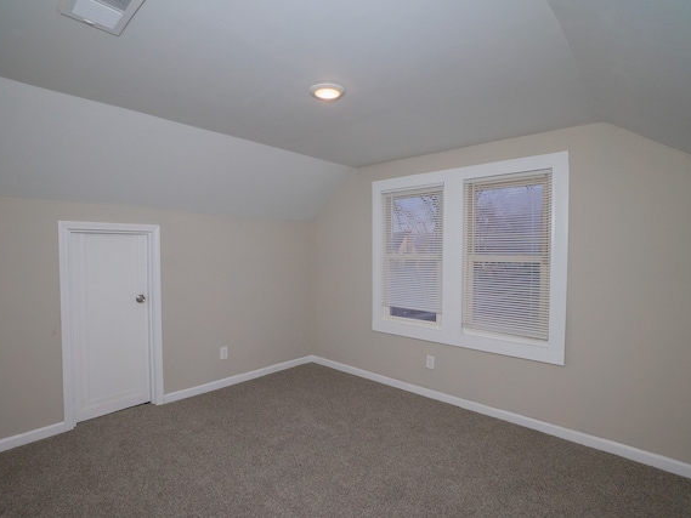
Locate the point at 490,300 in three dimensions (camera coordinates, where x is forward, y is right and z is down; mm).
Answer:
(3414, 1273, 365)

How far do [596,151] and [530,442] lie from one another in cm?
221

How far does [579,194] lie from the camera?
2898mm

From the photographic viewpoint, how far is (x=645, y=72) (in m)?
1.62

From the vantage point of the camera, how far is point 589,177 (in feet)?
9.39

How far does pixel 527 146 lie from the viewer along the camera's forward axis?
10.3 ft

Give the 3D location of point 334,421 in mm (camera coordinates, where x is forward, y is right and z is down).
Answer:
(3225, -97, 1379)

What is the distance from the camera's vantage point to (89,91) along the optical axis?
2179 millimetres

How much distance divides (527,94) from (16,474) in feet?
13.0

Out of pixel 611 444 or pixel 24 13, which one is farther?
pixel 611 444

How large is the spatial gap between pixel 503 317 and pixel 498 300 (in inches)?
5.9

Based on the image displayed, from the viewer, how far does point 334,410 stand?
3.44 m

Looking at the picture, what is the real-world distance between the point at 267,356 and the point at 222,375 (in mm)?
598

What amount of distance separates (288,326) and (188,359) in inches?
50.4

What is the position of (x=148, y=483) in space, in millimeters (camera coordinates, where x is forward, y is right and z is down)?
(2339, -1233, 1405)

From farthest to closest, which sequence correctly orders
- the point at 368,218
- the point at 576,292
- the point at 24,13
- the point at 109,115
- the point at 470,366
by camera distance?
1. the point at 368,218
2. the point at 470,366
3. the point at 576,292
4. the point at 109,115
5. the point at 24,13

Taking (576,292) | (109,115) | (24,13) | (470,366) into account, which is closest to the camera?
(24,13)

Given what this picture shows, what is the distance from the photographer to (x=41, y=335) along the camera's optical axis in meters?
2.83

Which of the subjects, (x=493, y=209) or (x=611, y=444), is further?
(x=493, y=209)

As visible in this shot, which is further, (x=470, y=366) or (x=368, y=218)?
(x=368, y=218)

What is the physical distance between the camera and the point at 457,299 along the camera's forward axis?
11.6 ft

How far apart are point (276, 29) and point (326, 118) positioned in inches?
43.4

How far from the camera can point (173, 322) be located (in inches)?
142
